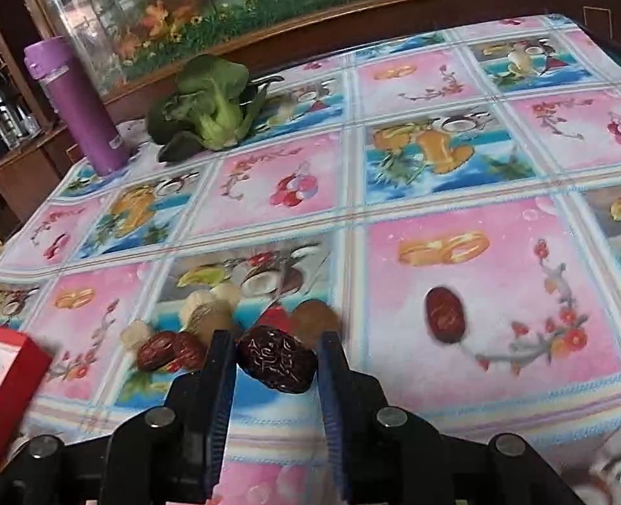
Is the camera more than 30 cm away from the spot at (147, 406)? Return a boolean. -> false
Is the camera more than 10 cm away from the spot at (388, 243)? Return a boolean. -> true
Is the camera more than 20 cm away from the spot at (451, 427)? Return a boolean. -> false
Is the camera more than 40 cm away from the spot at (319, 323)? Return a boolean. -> false
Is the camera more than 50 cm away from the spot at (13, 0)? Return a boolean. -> true
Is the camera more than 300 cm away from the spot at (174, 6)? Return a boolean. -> false
